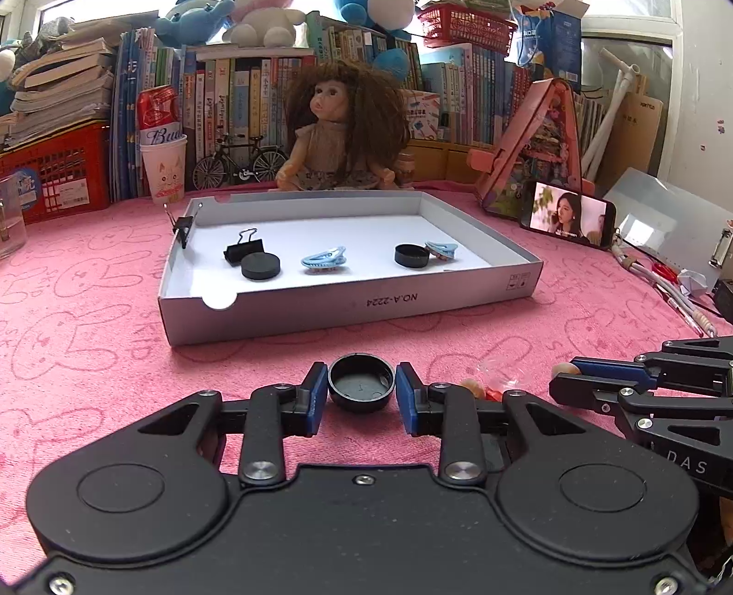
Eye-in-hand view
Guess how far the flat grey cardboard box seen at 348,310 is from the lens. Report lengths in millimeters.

221 mm

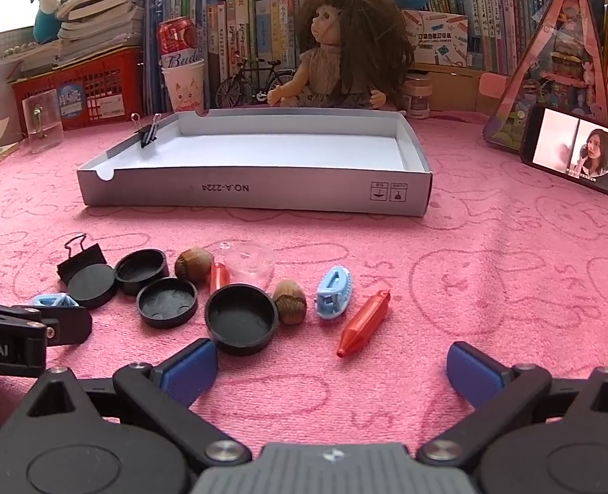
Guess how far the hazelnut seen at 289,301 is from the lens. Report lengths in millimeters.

175 mm

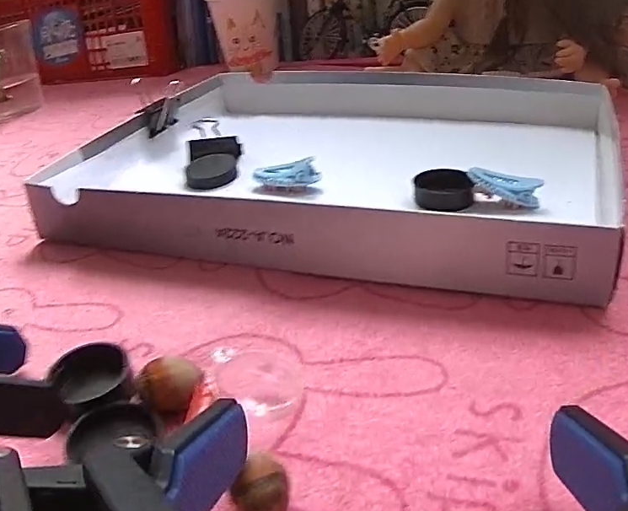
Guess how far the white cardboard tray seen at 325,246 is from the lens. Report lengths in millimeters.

260 mm

